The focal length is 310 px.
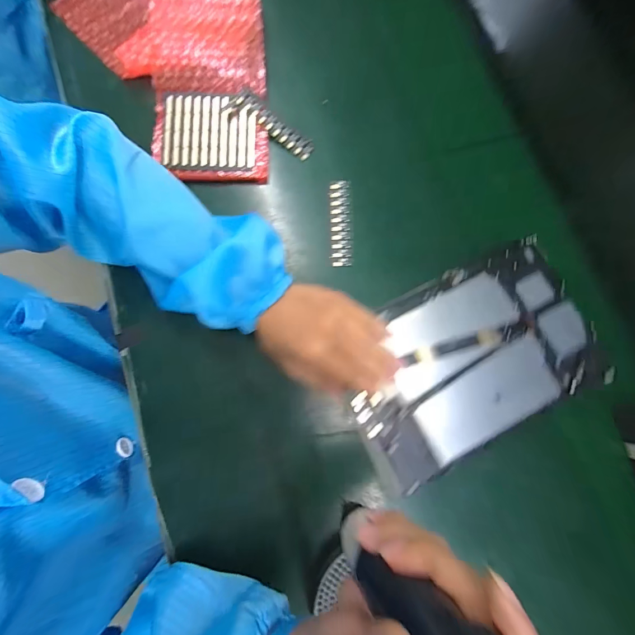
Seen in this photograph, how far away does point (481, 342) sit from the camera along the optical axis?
29.1 centimetres

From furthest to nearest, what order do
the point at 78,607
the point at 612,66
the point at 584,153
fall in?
the point at 584,153, the point at 612,66, the point at 78,607

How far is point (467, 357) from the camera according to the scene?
0.948 feet

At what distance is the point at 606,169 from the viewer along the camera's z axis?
0.689m

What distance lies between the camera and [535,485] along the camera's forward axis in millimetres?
297

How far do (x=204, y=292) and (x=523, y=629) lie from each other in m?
0.248

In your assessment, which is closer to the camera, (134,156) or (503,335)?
(134,156)

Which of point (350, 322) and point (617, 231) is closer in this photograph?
point (350, 322)

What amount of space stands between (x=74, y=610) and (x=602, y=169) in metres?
1.085

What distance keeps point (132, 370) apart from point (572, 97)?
35.90 inches

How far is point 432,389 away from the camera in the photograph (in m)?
0.286

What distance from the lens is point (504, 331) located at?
0.966 feet

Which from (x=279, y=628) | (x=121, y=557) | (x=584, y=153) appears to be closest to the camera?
(x=279, y=628)

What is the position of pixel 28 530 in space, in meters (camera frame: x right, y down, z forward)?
(-0.190, 0.140, 0.204)

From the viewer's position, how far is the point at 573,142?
0.686m

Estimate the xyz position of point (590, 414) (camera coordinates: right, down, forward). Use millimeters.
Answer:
(281, 100, 320)

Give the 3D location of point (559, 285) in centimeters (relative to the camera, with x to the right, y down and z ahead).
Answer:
(23.8, -3.1, 30.6)

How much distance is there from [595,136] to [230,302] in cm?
86.3

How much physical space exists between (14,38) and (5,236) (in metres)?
0.526

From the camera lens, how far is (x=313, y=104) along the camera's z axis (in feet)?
2.028

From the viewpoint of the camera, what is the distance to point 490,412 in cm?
27.7

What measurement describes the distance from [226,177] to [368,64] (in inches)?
14.86

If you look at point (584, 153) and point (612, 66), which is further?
point (584, 153)
